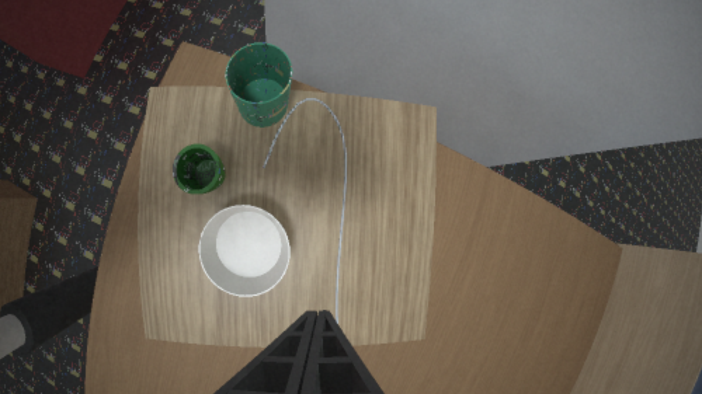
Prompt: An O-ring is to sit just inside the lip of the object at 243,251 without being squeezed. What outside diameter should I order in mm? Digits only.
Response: 100

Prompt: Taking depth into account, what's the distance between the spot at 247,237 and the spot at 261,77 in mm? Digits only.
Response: 207

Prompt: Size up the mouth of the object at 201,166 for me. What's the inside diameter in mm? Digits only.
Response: 46

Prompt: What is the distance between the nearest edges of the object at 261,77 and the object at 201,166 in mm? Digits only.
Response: 55

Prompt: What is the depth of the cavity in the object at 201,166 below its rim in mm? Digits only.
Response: 66

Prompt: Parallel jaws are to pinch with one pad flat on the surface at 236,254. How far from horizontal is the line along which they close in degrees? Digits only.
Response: 90

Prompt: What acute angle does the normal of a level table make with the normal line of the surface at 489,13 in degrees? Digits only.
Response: 90

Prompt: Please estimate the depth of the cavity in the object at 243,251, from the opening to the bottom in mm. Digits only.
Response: 55

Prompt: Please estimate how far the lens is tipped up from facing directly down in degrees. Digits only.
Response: 13

